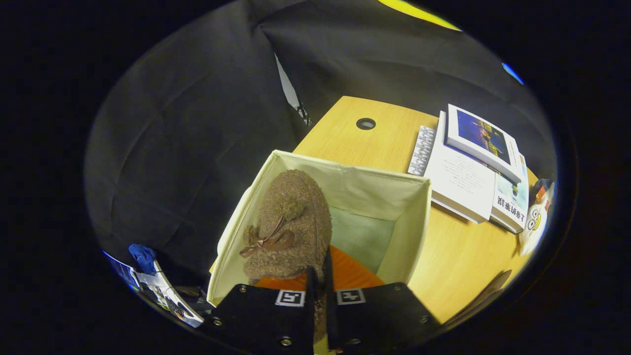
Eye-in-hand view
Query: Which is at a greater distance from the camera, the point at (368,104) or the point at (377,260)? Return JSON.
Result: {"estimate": "point at (368,104)"}
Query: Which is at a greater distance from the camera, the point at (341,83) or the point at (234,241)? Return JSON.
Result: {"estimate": "point at (341,83)"}
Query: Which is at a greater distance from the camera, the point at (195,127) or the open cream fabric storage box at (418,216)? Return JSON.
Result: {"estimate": "point at (195,127)"}
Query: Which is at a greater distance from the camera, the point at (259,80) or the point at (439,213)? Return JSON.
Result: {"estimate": "point at (259,80)"}
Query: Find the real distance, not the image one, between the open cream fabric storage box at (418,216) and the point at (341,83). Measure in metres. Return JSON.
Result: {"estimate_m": 0.629}
